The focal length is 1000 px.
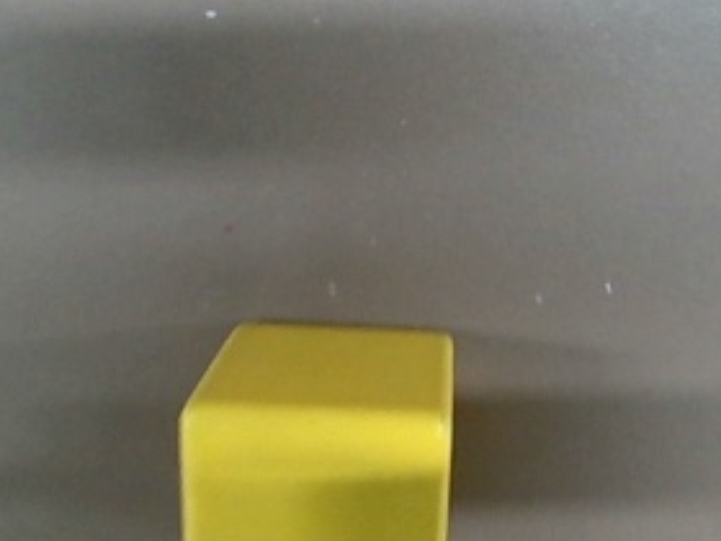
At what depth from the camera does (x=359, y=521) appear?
189 millimetres

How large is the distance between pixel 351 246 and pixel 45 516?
0.104 meters

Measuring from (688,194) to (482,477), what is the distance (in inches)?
3.29

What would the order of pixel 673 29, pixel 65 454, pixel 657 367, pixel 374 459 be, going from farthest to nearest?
pixel 65 454 > pixel 657 367 > pixel 673 29 > pixel 374 459

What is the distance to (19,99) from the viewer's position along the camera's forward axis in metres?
0.228

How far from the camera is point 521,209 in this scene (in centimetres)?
22.2

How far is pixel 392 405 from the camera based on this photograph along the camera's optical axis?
0.190 meters

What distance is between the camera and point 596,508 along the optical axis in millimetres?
240

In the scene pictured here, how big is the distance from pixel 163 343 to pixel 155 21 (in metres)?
0.074

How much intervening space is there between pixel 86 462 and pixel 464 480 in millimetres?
92

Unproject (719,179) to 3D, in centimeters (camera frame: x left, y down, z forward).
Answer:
(-8.0, -2.0, 21.6)

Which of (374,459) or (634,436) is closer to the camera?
(374,459)

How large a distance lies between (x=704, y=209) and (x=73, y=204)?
5.63 inches

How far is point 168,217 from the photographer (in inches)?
9.12

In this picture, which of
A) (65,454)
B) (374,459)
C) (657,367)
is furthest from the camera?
(65,454)

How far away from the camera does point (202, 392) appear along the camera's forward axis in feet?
0.641

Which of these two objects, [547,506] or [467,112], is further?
[547,506]

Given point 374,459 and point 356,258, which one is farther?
point 356,258

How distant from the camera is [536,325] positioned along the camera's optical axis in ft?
0.752

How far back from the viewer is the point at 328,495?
0.188 meters

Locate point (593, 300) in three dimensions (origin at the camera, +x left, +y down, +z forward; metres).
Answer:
(-0.054, 0.007, 0.226)

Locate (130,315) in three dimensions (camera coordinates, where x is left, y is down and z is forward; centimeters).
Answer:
(5.3, 1.0, 23.9)
